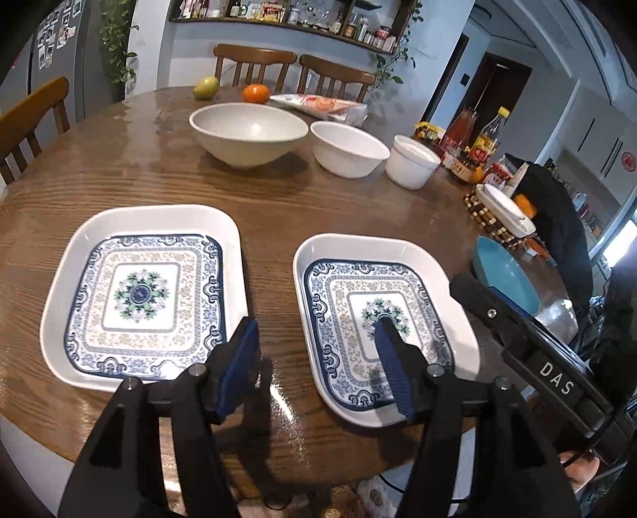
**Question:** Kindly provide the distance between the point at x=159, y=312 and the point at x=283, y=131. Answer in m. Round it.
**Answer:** 0.26 m.

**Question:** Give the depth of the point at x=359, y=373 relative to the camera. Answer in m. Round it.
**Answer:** 0.14 m.

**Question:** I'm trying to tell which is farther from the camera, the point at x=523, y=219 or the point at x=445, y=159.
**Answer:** The point at x=445, y=159.

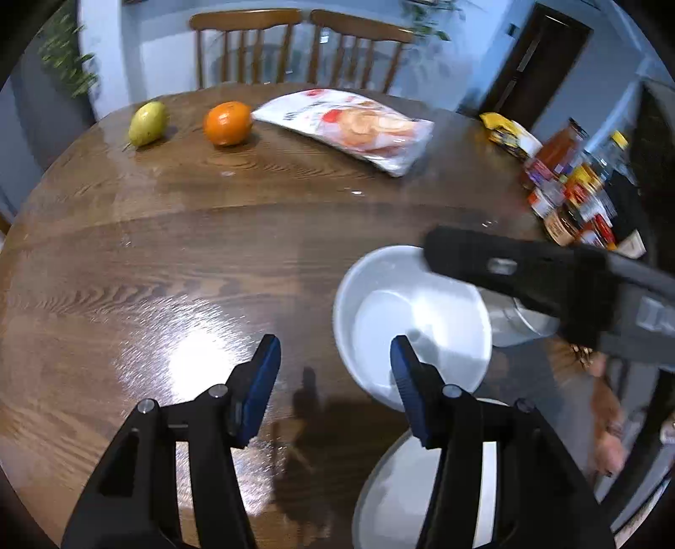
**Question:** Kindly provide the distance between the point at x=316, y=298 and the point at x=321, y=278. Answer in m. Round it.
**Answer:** 0.02 m.

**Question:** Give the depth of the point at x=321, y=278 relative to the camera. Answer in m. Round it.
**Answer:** 0.21 m.

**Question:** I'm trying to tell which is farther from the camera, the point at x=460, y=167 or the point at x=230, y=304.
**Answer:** The point at x=460, y=167.

